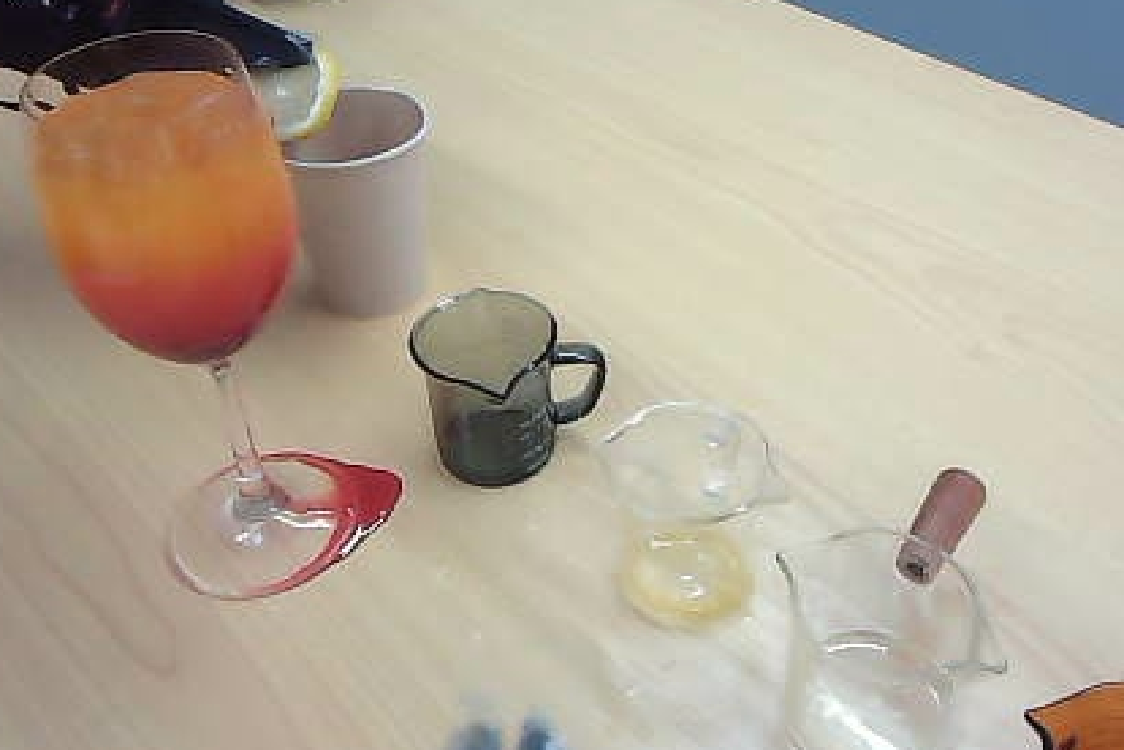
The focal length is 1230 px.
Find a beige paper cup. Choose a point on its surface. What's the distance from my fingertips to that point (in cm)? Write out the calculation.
Where the fingertips would meet: pixel (510, 746), depth ~ 9.6 cm
Beige paper cup: pixel (354, 172), depth ~ 54.8 cm
Ahead = object depth - fingertip depth = 54.8 - 9.6 = 45.2 cm
Right of the fingertips ~ -11.2 cm
Down from the fingertips ~ -7.8 cm
Straight-line distance = sqrt(ahead**2 + right**2 + down**2) = sqrt(45.2**2 + (-11.2)**2 + (-7.8)**2) = 47.2 cm
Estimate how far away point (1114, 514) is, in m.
0.491
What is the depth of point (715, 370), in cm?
56.7
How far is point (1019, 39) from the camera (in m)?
1.853
